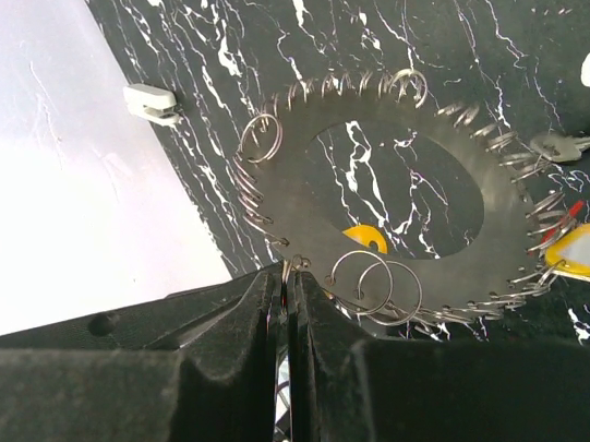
Compared with the surface at (85, 269), is the surface at (460, 8) closer to the camera?
(A) No
(B) Yes
(B) Yes
For this image, is the camera closer to the surface at (75, 402) or not, when compared with the surface at (137, 285)?
(A) No
(B) Yes
(B) Yes
Distance of the surface at (75, 402) relative to the surface at (143, 174)?
(A) 127 cm
(B) 70 cm
(B) 70 cm
Next, the distance between the surface at (460, 8) and the surface at (464, 69).
(A) 4 cm
(B) 2 cm
(A) 4 cm
Could you estimate how far the surface at (464, 69) is from the camera?
(A) 65 cm
(B) 20 cm
(C) 44 cm
(D) 29 cm
(D) 29 cm
How far does the surface at (143, 174) lie from the point of view of this shot?
(A) 280 cm
(B) 139 cm
(C) 69 cm
(C) 69 cm
